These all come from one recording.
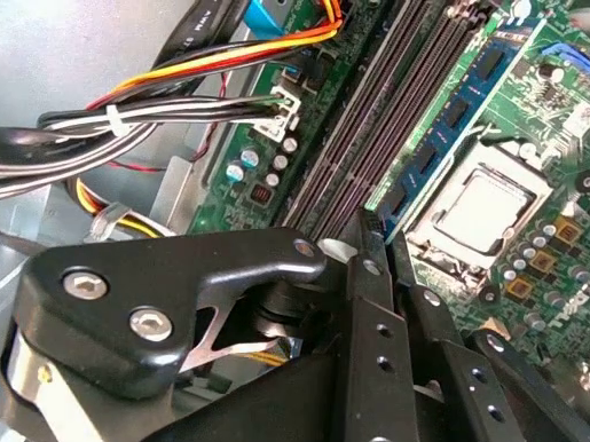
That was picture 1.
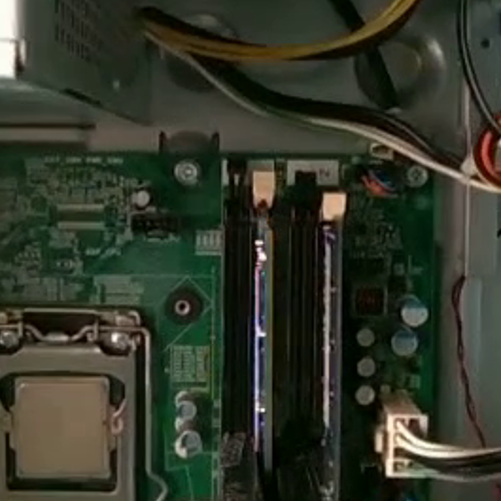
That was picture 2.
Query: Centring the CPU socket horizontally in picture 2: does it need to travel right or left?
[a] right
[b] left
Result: a
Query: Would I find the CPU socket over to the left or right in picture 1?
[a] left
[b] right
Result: b
